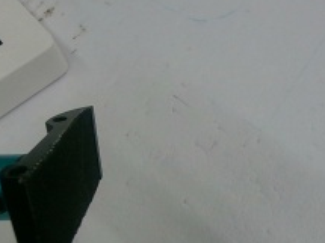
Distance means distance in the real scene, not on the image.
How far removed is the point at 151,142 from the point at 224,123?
5.1 cm

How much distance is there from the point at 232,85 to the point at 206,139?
4.7cm

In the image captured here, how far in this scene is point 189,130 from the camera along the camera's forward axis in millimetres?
220

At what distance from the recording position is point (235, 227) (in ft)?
0.620

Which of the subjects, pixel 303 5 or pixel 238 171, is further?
pixel 303 5

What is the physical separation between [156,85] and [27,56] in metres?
0.083

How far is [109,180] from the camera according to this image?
0.207m

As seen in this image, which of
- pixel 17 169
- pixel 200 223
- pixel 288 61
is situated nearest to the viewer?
pixel 17 169

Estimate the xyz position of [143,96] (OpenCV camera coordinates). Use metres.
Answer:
(-0.013, -0.018, 0.234)

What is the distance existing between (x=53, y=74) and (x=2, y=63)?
0.106 feet

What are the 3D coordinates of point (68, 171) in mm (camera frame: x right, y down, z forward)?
(-26, 14, 93)

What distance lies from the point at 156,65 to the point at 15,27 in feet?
0.310

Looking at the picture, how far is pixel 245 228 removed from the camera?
18.8cm

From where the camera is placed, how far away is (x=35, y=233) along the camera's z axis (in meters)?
0.076

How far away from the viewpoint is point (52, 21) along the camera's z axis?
0.268 meters

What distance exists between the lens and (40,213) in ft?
0.254

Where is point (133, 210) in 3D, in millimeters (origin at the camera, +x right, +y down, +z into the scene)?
(-17, 54, 198)

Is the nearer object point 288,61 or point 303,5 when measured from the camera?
point 288,61

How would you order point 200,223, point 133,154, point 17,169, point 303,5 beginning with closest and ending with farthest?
point 17,169
point 200,223
point 133,154
point 303,5

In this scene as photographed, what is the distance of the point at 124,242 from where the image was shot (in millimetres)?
190

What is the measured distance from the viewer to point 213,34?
0.838ft

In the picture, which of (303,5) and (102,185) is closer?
(102,185)

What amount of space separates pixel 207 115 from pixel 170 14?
3.73 inches
